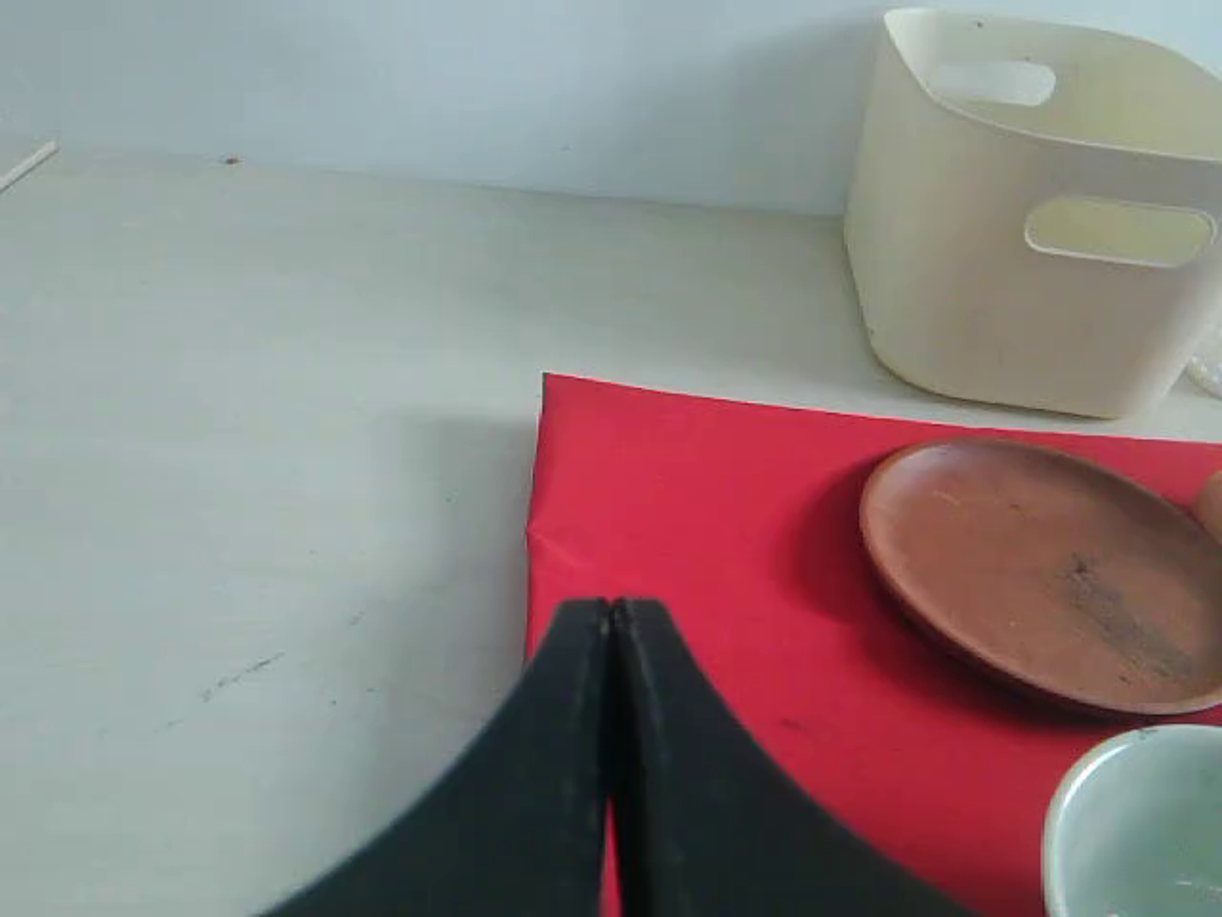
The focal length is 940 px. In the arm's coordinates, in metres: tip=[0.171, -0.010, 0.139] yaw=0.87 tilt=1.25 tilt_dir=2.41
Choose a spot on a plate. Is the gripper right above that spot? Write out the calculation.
Plate: pixel (1047, 572)
Going straight down, the gripper lands: below the image
Offset right in the image: about 0.184 m
Offset up in the image: about 0.175 m
Image right, in the arm's axes = (cos(yaw), sin(yaw)) = (cos(0.87), sin(0.87)) = (0.645, 0.764)
Image up, in the arm's axes = (-sin(yaw), cos(yaw)) = (-0.764, 0.645)
Move = offset right * image right + offset up * image up = 0.184 * (0.645, 0.764) + 0.175 * (-0.764, 0.645) = (-0.015, 0.253) m
Target = tip + move = (0.171, -0.010) + (-0.015, 0.253) = (0.156, 0.243) m
Distance to move = sqrt((-0.015)^2 + 0.253^2) = 0.253 m
Lined up (within 0.02 m)? 0.253 >= 0.02, so no
